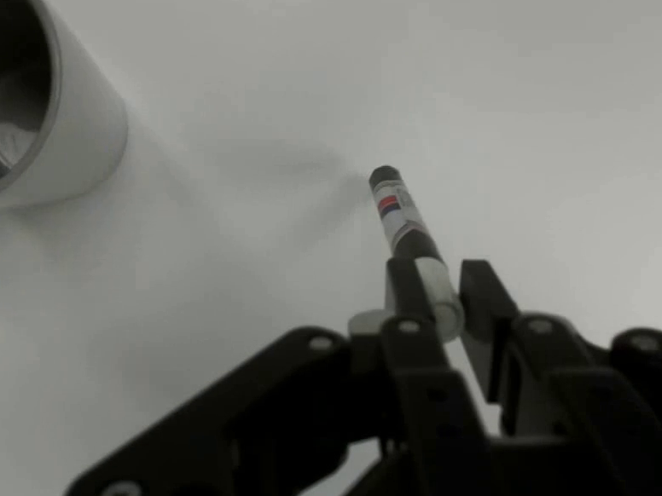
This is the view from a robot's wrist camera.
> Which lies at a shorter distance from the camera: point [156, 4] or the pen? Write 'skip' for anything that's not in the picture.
pen
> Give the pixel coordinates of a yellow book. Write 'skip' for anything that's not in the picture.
skip
